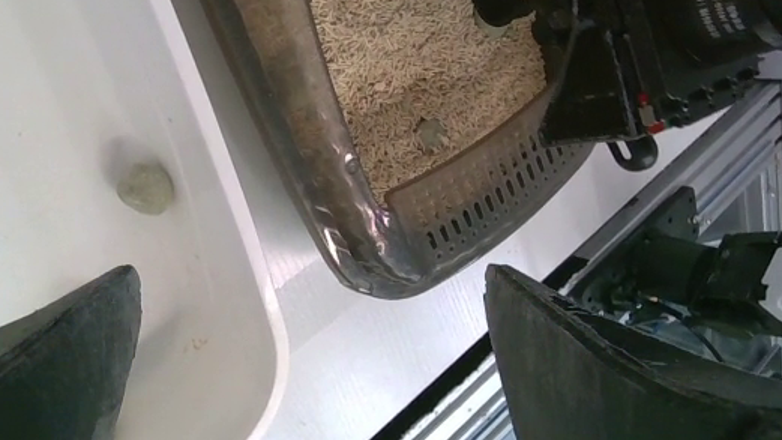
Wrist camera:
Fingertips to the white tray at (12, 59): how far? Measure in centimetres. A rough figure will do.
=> 21 centimetres
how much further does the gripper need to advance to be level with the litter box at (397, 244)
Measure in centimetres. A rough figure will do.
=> 11 centimetres
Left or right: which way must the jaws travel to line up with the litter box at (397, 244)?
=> right
